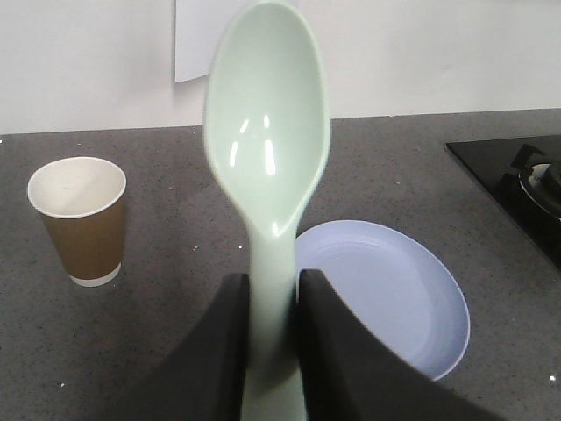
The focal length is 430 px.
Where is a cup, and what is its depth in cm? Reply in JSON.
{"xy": [74, 192], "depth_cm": 46.5}
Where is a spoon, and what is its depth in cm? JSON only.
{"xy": [266, 113], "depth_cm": 14.0}
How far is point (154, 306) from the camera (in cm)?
48.5
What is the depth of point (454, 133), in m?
0.847
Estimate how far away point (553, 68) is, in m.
0.901
